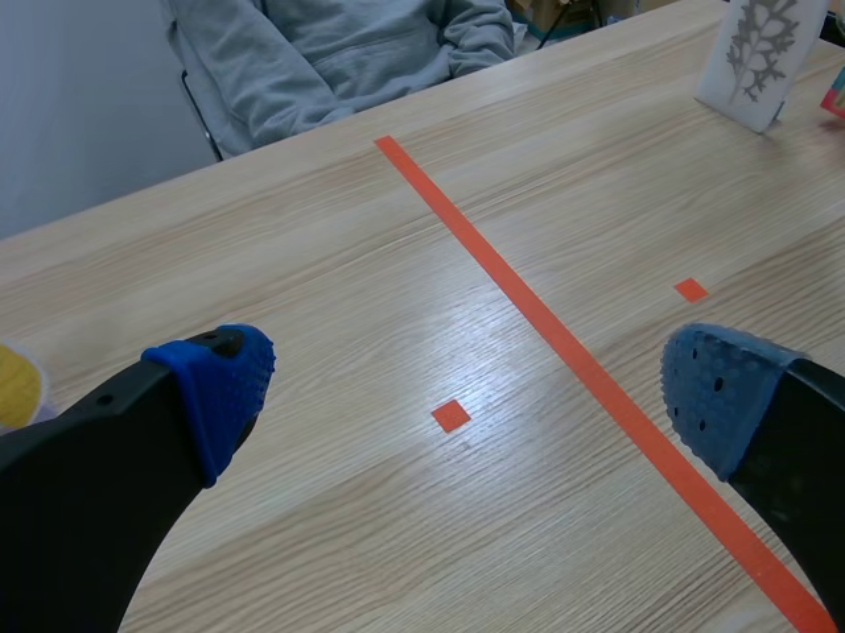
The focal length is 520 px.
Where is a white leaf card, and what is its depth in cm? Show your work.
Pixel: (765, 54)
Edge pixels: (717, 36), (799, 69)
Size in the image = sqrt((799 - 717)^2 + (69 - 36)^2) = 88 px
Physical size: about 8.8 cm
Depth = focal length * physical size / size in the image = 520 * 8.8 / 88 = 52.0 cm
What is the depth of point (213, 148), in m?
0.821
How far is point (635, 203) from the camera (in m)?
0.470
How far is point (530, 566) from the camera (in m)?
0.293
